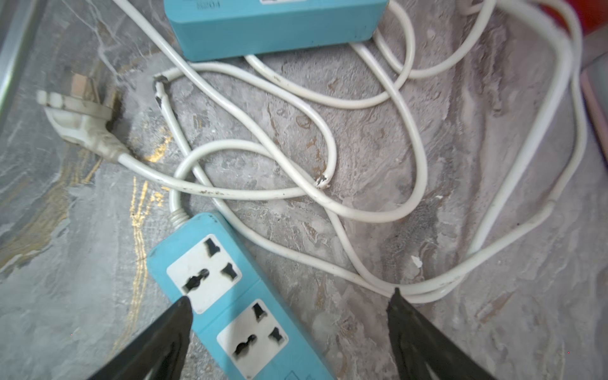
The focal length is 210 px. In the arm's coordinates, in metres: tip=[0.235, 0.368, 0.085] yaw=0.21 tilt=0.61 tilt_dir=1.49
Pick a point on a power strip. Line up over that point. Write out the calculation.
Power strip: at (218, 28)
Where the gripper would land: (274, 268)
Error right in the image ≈ -0.044 m
Error up in the image ≈ 0.153 m
Image right, in the arm's axes = (cos(yaw), sin(yaw)) = (cos(0.21), sin(0.21)) = (0.978, 0.208)
Image up, in the arm's axes = (-sin(yaw), cos(yaw)) = (-0.208, 0.978)
Move = error right × image right + error up × image up = -0.044 × (0.978, 0.208) + 0.153 × (-0.208, 0.978) = (-0.075, 0.140) m
Target = tip + move = (0.235, 0.368) + (-0.075, 0.140) = (0.160, 0.508) m
Length of the move = √((-0.075)² + 0.140²) = 0.159 m
Lined up before moving (within 0.02 m)? 0.159 ≥ 0.02, so no
